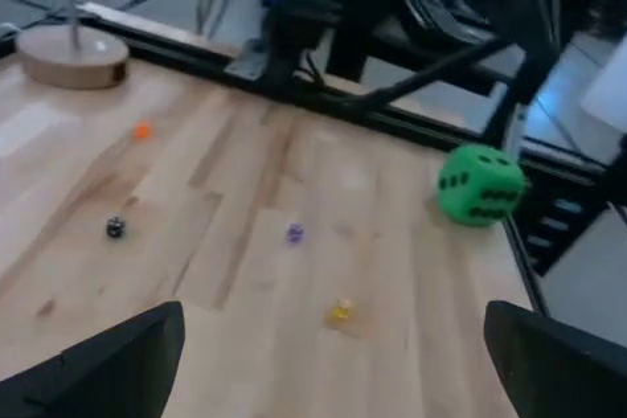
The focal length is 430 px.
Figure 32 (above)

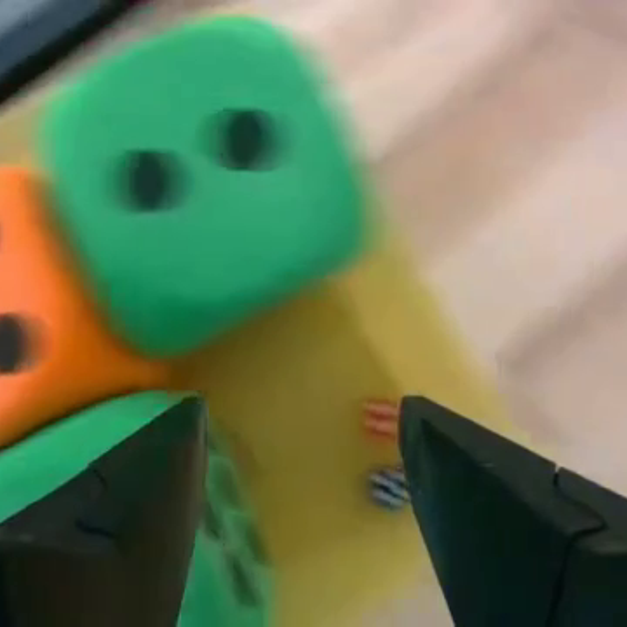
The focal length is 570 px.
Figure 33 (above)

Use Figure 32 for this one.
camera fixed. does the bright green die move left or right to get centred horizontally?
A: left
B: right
A
